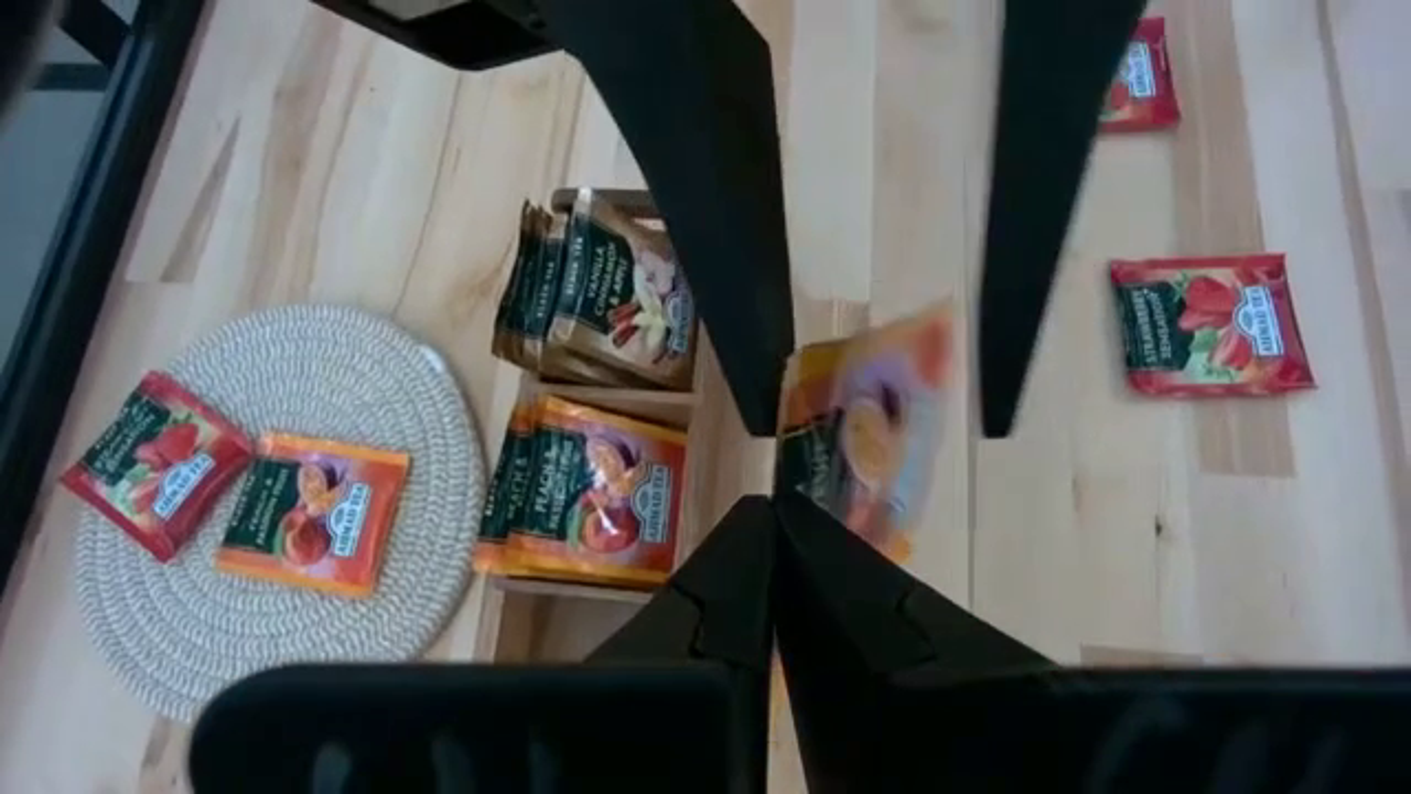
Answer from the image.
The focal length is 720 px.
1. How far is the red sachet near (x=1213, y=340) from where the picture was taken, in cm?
30.9 cm
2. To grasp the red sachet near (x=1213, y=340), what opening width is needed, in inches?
2.8 in
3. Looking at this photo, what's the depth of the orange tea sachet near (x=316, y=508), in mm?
319 mm
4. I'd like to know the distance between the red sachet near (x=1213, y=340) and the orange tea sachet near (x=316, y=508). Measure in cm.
40.4 cm
